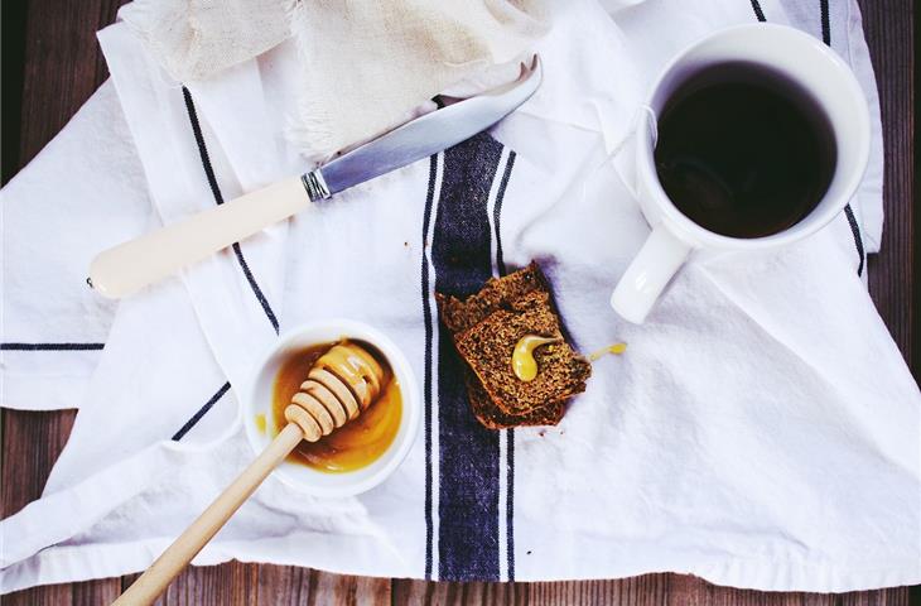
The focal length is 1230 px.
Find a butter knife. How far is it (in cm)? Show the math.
Location: (300, 192)
Opposite edges: (92, 283), (539, 82)
Apparent size = sqrt((539 - 92)**2 + (283 - 82)**2) = 490 px
Real size ~ 21.5 cm
Distance = focal length * real size / apparent size = 1230 * 21.5 / 490 = 54.0 cm
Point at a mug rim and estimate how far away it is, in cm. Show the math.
Location: (804, 222)
Opposite edges: (657, 207), (859, 86)
Apparent size = sqrt((859 - 657)**2 + (207 - 86)**2) = 235 px
Real size ~ 8.9 cm
Distance = focal length * real size / apparent size = 1230 * 8.9 / 235 = 46.6 cm
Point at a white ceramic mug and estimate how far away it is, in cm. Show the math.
Location: (694, 236)
Opposite edges: (611, 304), (830, 49)
Apparent size = sqrt((830 - 611)**2 + (304 - 49)**2) = 336 px
Real size ~ 13.0 cm
Distance = focal length * real size / apparent size = 1230 * 13.0 / 336 = 47.6 cm
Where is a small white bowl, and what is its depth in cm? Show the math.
Location: (264, 407)
Opposite edges: (283, 335), (380, 482)
Apparent size = sqrt((380 - 283)**2 + (482 - 335)**2) = 176 px
Real size ~ 7.4 cm
Distance = focal length * real size / apparent size = 1230 * 7.4 / 176 = 51.7 cm
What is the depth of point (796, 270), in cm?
54.0
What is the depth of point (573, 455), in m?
0.560
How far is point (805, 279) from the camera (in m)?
0.539
